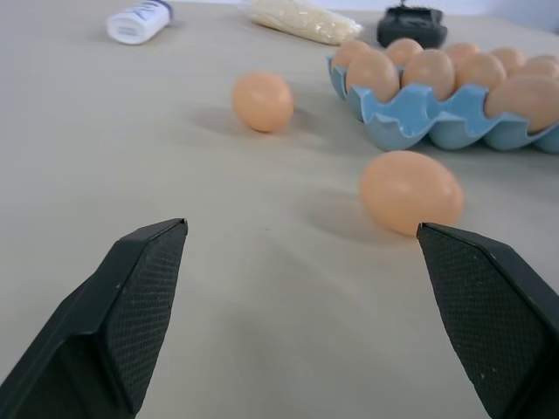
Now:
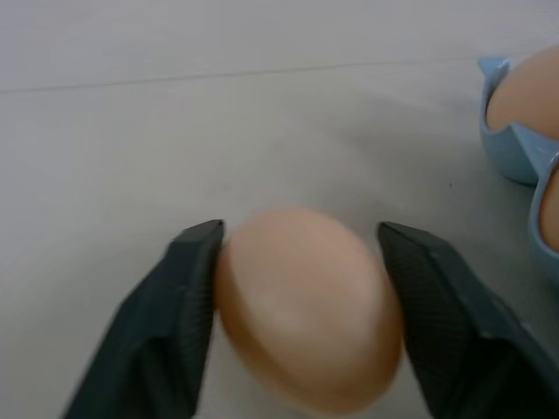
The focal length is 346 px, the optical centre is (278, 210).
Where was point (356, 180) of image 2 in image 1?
[298, 104]
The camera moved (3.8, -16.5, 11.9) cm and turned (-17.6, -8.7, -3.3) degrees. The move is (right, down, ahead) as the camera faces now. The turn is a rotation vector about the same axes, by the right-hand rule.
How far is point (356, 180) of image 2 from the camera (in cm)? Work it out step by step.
Same point in image 1: (298, 104)
Lens distortion: small
Without the rotation = (298, 104) rotated by (17.6, 8.7, 3.3) degrees = (371, -30)
Parallax in y = -30 - 180 = -210 px
Pixels from centre = -30 - 210 = -240 px
Depth = (focal length * move down - pixels from centre * move ahead) / parallax = (346 * (-16.5) - (-240) * 11.9) / (-210) = (-5709 - (-2856)) / (-210) = -2853 / (-210) = 13.6 cm
